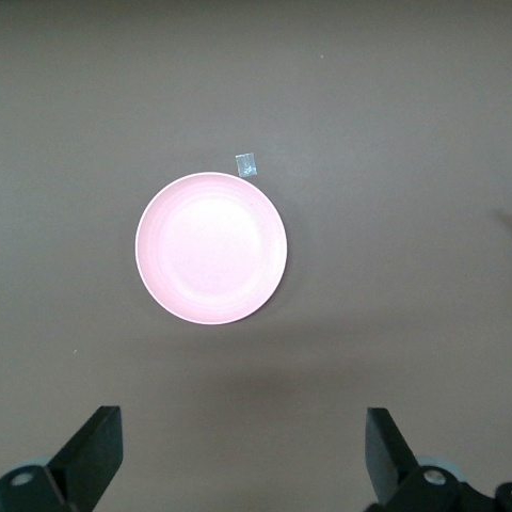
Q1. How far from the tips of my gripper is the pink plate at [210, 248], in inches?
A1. 15.9

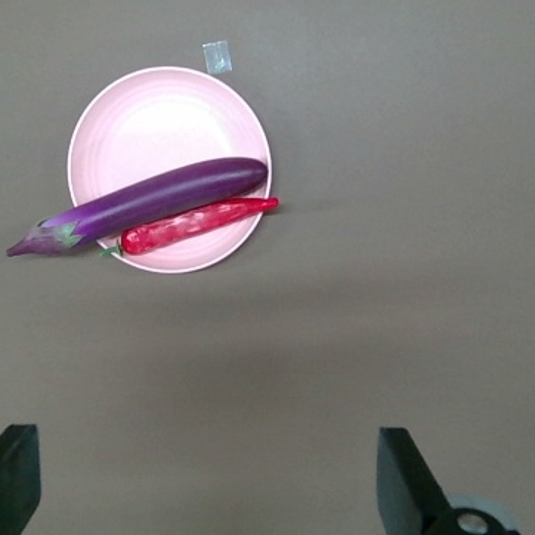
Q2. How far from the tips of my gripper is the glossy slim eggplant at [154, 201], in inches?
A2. 15.3

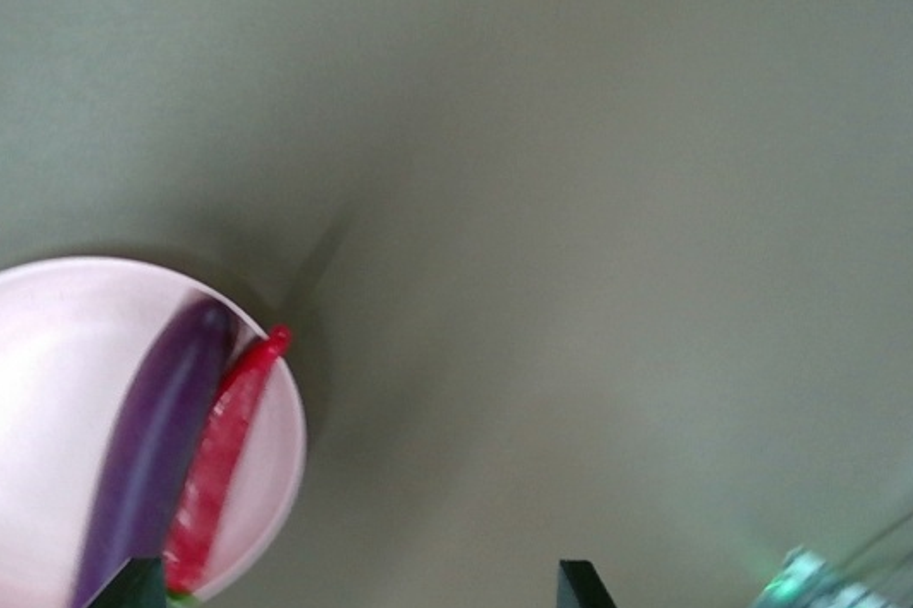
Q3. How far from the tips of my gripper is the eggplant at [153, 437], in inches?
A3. 7.3

